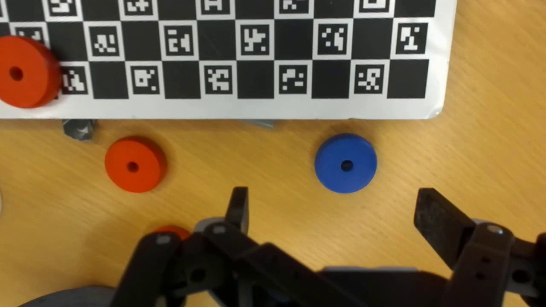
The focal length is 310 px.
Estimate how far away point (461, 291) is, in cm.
7.6
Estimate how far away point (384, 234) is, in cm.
21.7
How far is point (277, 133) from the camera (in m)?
0.20
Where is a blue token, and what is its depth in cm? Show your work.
Location: (337, 170)
Edge pixels: (314, 163), (377, 163)
Apparent size = 377 - 314 = 63 px
Real size: about 3.8 cm
Distance from the camera = focal length * real size / apparent size = 310 * 3.8 / 63 = 18.7 cm
